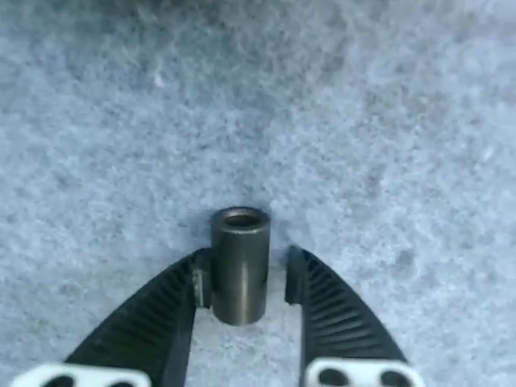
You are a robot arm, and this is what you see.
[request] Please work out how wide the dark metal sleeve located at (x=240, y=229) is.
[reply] I'd put it at 1.7 centimetres.
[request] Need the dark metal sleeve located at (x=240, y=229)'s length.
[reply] I'd put the dark metal sleeve located at (x=240, y=229) at 3.7 centimetres.
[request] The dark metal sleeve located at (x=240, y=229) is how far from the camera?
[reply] Roughly 10.4 centimetres from the viewpoint.
